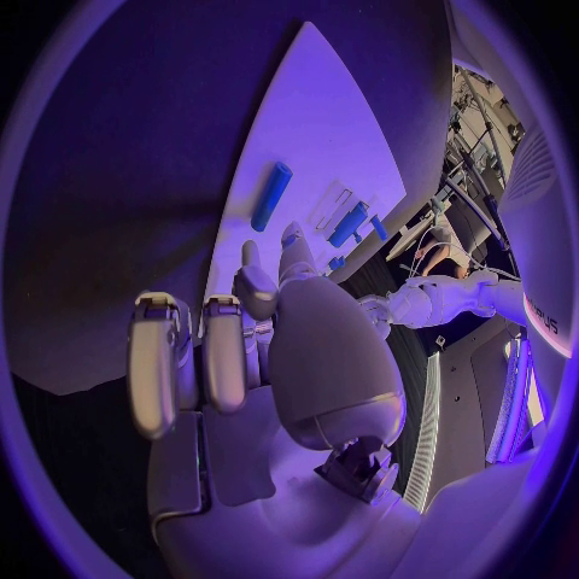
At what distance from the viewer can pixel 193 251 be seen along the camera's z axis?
0.456ft

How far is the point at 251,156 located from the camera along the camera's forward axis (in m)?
0.096

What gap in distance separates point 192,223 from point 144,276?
0.230 ft

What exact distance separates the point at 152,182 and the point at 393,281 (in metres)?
2.581

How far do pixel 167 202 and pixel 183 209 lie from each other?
14 mm

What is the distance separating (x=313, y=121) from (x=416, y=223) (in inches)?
71.55

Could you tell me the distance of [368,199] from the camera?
0.225 meters

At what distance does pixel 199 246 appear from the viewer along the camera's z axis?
13.9 centimetres

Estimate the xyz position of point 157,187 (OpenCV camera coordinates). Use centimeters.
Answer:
(-8.3, -5.3, 7.8)

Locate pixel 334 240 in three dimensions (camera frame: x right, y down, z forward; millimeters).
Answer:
(70, -54, 218)

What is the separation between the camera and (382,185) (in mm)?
212

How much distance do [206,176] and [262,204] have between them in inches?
1.82

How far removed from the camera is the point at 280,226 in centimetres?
17.3

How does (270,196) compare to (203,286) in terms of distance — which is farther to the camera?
(203,286)

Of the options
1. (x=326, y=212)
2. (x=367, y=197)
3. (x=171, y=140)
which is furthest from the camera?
(x=367, y=197)

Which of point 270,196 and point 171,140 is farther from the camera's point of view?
point 270,196

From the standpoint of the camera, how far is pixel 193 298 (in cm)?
19.6

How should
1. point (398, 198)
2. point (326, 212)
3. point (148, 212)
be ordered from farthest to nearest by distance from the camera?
point (398, 198) → point (326, 212) → point (148, 212)

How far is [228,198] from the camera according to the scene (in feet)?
0.377

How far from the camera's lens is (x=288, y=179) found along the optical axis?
0.108 metres

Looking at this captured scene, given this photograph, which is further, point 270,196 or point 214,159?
point 270,196

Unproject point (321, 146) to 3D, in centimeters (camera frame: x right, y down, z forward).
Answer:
(3.0, -9.5, 11.3)

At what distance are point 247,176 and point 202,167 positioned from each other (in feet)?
0.111
